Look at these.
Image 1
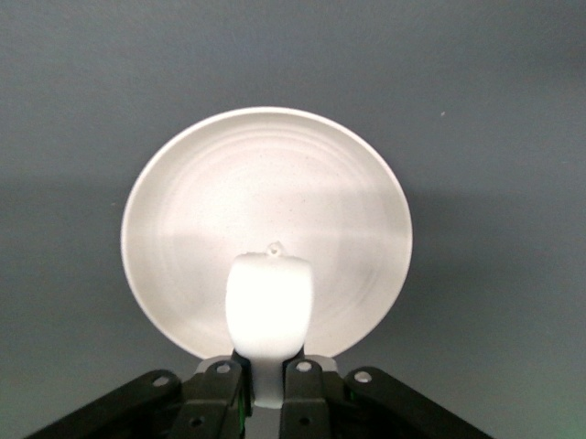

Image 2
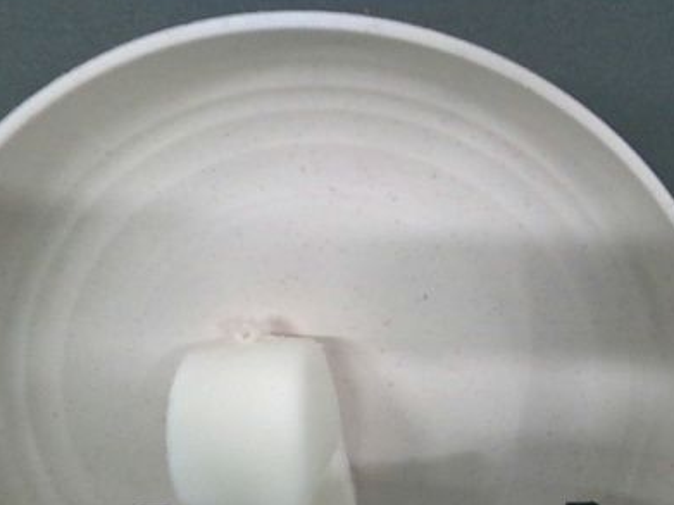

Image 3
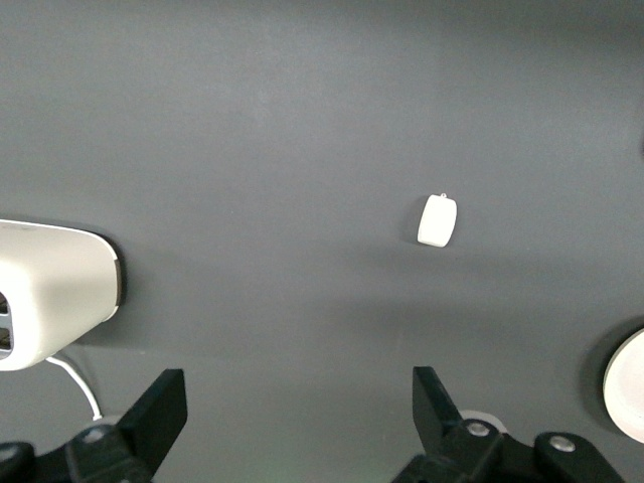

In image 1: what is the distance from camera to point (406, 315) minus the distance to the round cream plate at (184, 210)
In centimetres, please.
5.6 centimetres.
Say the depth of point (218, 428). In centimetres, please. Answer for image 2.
15.2 centimetres.
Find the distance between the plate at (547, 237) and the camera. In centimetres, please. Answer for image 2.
16.1 centimetres.
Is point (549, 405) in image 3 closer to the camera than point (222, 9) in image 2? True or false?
False.
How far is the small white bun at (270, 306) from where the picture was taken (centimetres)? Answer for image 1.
12.2 centimetres.
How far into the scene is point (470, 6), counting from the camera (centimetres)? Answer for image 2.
15.6 centimetres.
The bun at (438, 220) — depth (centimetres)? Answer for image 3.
48.1 centimetres.
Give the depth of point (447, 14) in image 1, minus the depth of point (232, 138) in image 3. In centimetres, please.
-27.5 centimetres.
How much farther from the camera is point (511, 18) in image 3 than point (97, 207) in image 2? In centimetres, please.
28.5 centimetres.
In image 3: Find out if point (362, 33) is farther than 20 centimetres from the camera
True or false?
True.
